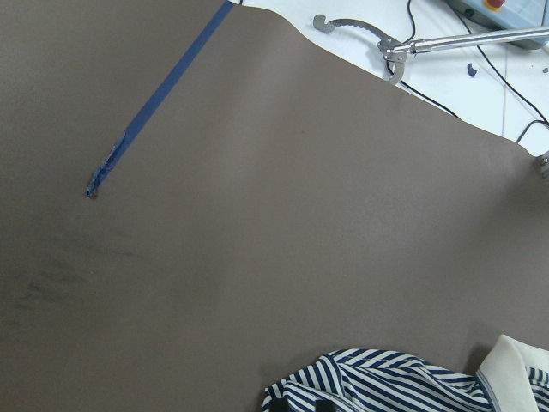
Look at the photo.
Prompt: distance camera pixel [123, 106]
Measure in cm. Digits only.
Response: 31.6

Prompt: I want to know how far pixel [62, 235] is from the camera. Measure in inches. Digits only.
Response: 10.2

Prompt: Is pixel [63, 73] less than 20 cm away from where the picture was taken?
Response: No.

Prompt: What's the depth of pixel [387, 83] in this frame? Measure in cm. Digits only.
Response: 41.7

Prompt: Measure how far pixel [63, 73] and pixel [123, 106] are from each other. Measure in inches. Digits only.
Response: 2.1

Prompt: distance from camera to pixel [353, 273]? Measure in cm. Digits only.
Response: 30.6

